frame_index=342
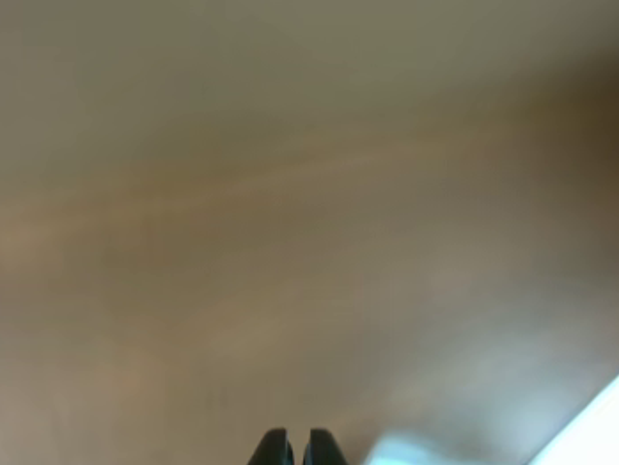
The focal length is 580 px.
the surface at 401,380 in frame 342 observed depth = 438 millimeters
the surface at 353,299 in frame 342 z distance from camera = 469 millimeters
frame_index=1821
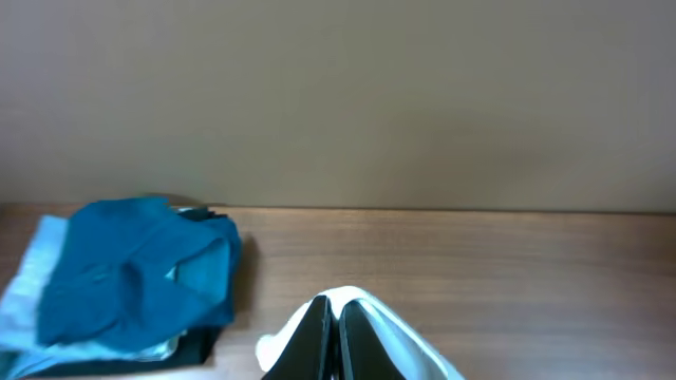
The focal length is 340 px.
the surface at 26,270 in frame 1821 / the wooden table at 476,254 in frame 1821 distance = 745 millimeters
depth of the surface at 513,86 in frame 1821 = 404 millimeters
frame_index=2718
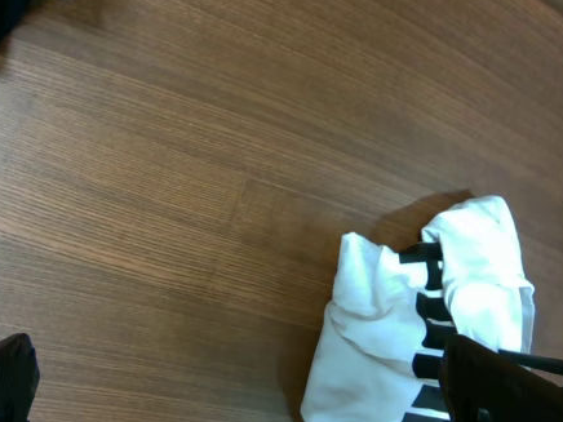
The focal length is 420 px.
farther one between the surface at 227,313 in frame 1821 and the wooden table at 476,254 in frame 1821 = The wooden table at 476,254 in frame 1821
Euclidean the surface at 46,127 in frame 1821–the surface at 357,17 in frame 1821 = 467 millimeters
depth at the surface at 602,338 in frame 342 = 503 millimeters
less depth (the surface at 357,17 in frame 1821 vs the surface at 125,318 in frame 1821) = The surface at 357,17 in frame 1821
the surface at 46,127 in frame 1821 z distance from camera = 483 millimeters
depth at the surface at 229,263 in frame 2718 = 334 millimeters
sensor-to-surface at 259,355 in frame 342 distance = 425 millimeters
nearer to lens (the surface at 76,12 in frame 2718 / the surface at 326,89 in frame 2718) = The surface at 76,12 in frame 2718
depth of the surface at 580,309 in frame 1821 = 574 millimeters
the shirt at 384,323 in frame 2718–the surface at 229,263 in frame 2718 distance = 130 millimeters
